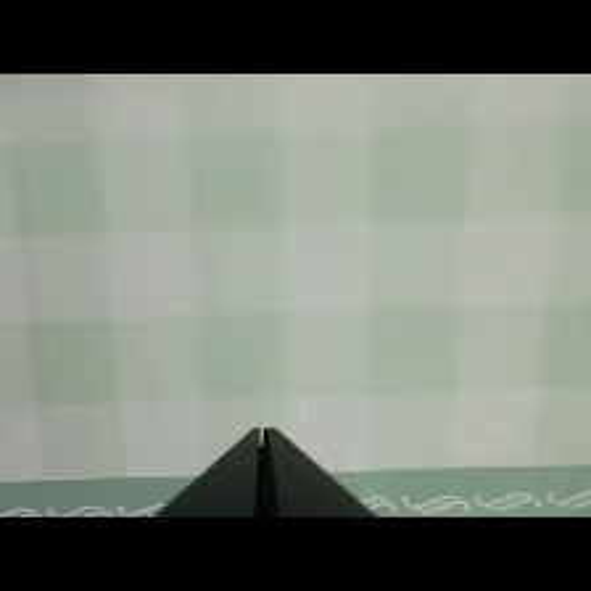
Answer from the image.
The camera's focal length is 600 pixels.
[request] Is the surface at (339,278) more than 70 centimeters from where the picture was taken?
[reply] No
